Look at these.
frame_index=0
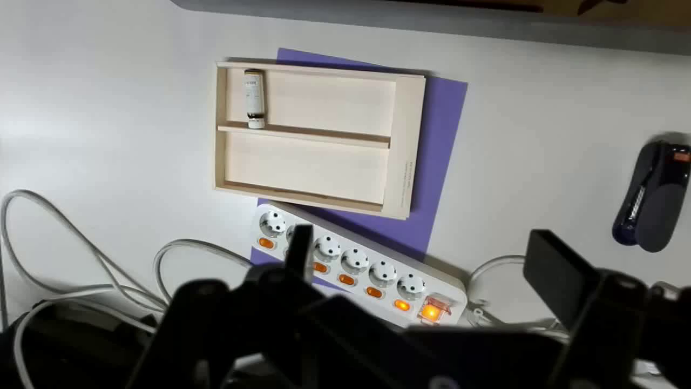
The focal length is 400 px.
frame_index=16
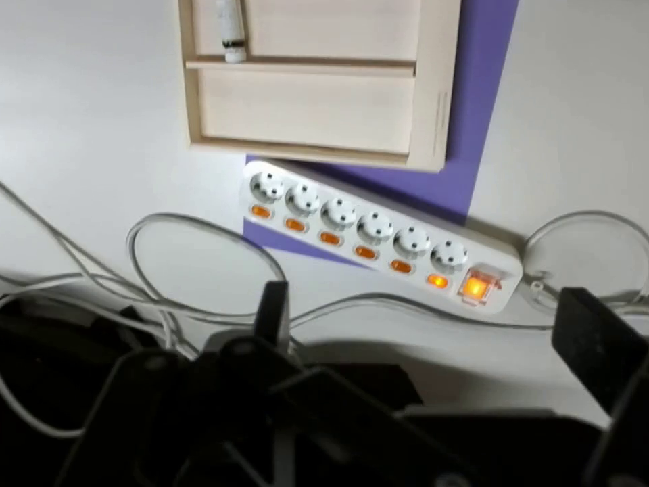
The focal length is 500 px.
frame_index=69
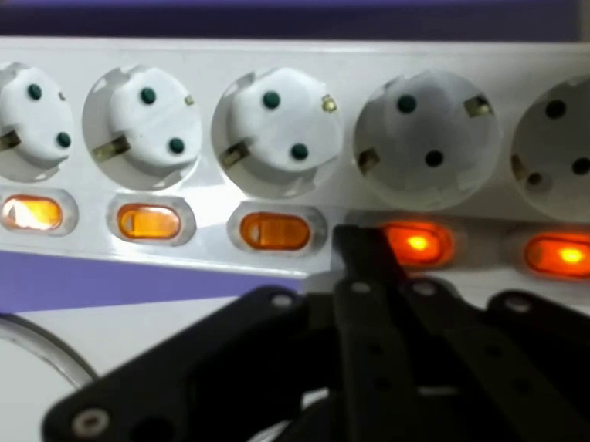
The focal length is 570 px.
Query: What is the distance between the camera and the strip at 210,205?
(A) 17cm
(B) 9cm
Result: A
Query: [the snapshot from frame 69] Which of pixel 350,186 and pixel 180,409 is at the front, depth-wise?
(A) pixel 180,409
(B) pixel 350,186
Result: A
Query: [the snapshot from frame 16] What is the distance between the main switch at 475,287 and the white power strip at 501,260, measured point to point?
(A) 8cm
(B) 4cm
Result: B
